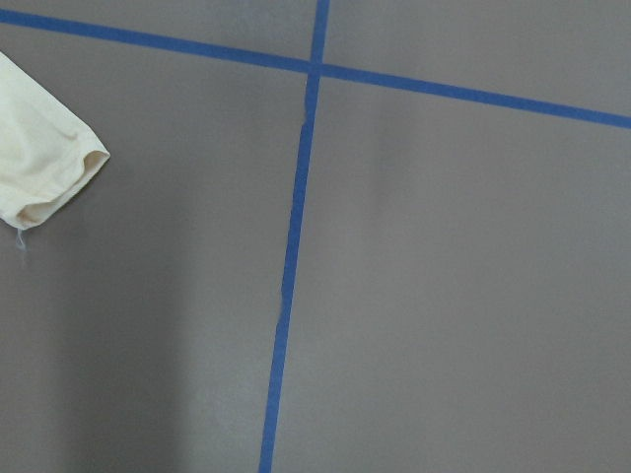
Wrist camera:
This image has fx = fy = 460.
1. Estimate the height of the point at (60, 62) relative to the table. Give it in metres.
0.000 meters
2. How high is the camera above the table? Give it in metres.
0.363 meters
